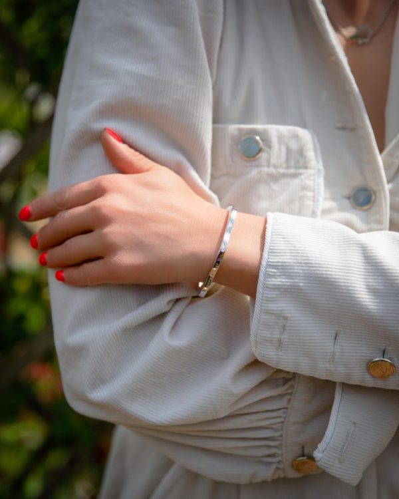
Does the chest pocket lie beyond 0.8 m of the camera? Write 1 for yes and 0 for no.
0
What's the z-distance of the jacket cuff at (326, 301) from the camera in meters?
0.570 m
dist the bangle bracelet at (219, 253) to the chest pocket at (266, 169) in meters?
0.080 m
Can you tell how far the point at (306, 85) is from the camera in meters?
0.629 m
